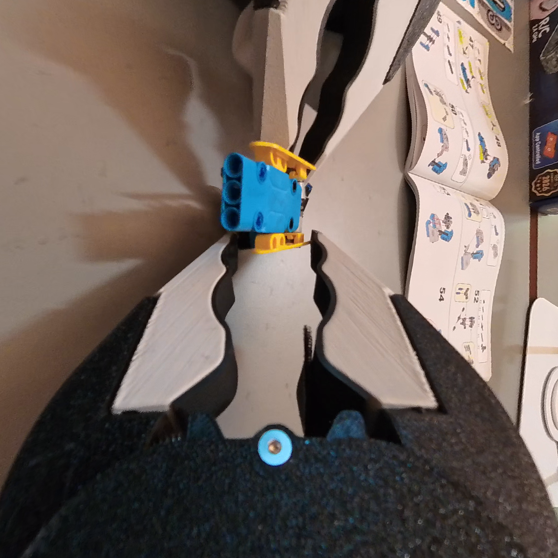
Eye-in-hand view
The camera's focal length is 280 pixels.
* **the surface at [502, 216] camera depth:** 28 cm.
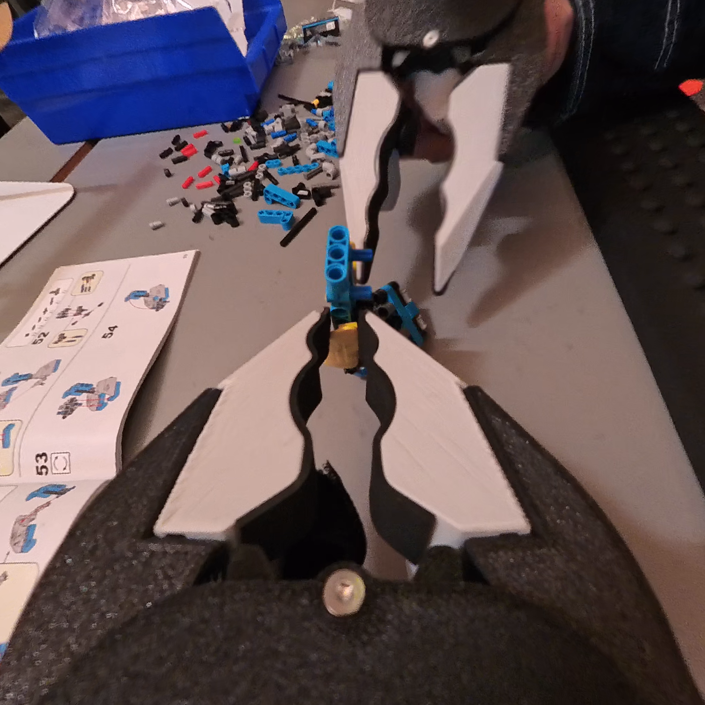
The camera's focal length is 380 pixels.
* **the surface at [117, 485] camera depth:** 7 cm.
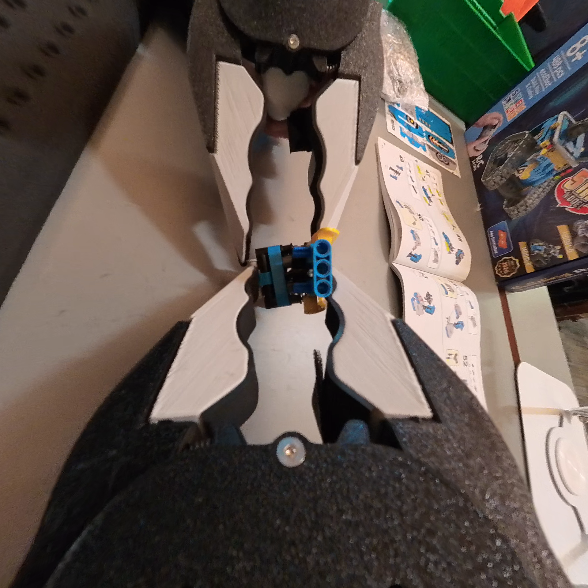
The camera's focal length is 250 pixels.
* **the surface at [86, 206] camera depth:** 15 cm.
